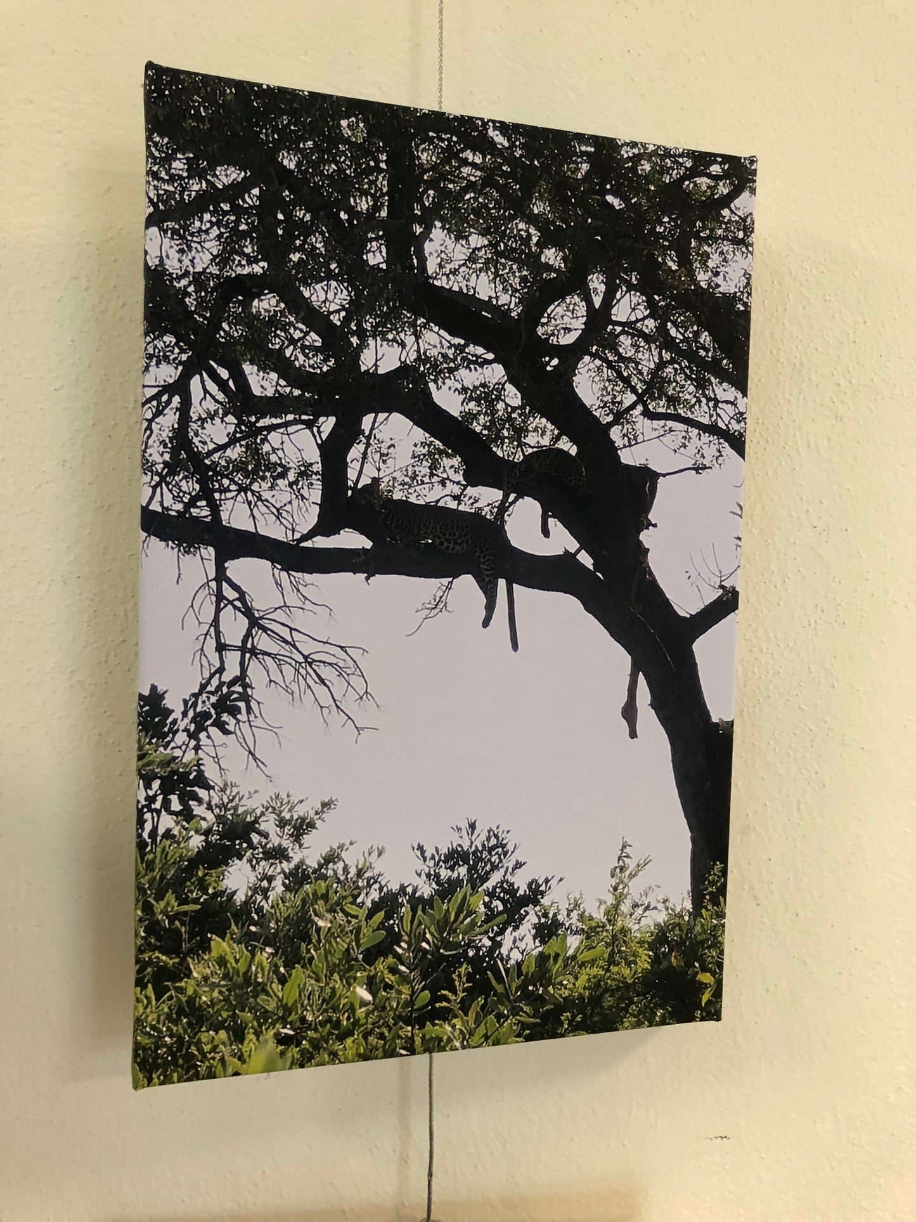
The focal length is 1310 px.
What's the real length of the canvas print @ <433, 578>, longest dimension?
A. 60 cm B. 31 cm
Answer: A. 60 cm
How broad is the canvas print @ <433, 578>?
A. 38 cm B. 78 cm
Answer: A. 38 cm
